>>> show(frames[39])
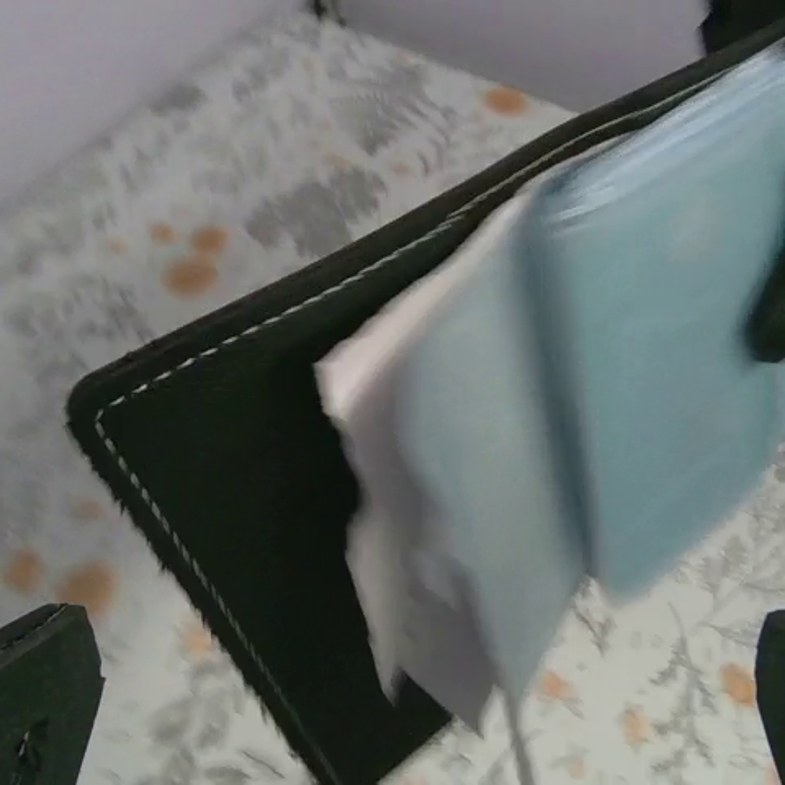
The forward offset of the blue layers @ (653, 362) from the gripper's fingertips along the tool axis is 46 millimeters.
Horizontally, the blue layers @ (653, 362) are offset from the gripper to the right.
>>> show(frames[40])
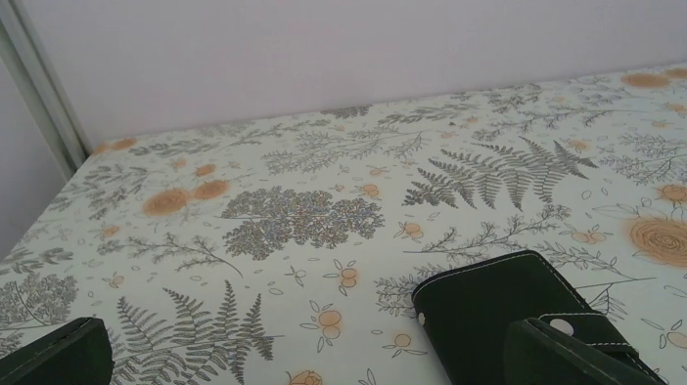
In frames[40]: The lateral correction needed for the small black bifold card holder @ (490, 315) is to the right.
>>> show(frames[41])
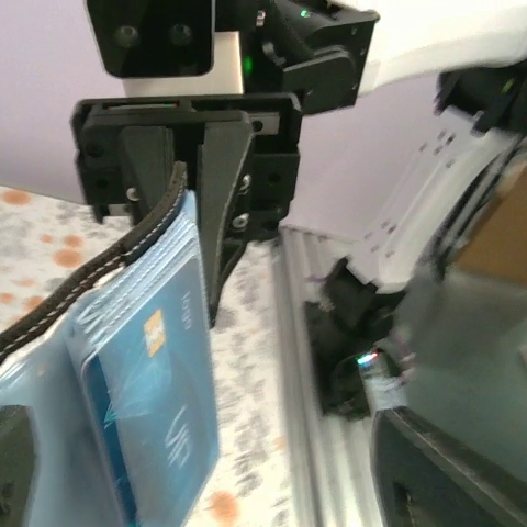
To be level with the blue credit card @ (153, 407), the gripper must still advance 27 millimeters.
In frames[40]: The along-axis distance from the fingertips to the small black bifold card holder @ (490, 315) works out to 93 millimeters.
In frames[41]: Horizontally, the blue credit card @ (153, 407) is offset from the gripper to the left.
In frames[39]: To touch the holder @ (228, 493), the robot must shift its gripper 29 millimeters to the left, 14 millimeters up and 15 millimeters forward.
